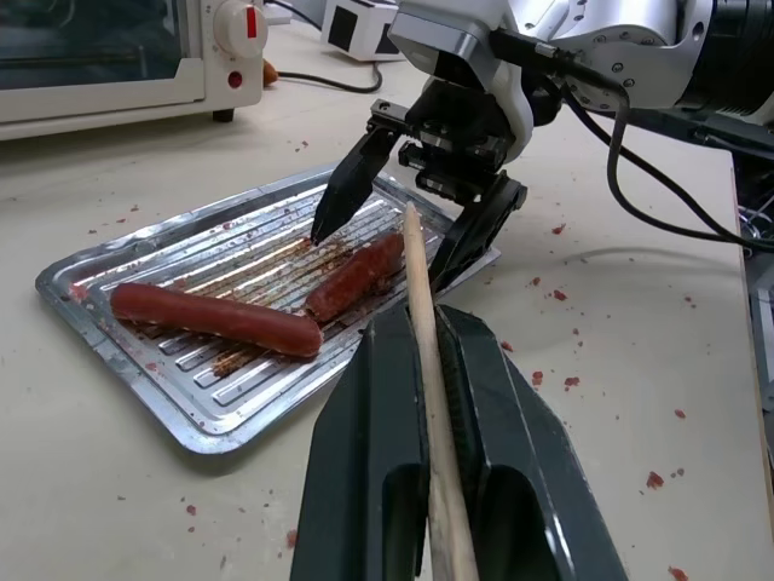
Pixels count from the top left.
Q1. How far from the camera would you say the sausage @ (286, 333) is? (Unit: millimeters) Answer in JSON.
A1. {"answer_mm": 208}

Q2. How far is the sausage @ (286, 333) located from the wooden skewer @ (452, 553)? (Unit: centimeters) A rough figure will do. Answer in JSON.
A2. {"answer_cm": 16}

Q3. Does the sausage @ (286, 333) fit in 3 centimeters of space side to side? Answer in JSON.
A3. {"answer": true}

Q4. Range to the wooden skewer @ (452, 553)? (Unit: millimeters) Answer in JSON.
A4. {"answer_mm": 61}

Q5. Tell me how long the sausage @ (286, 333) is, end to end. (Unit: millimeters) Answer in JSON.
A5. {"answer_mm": 93}

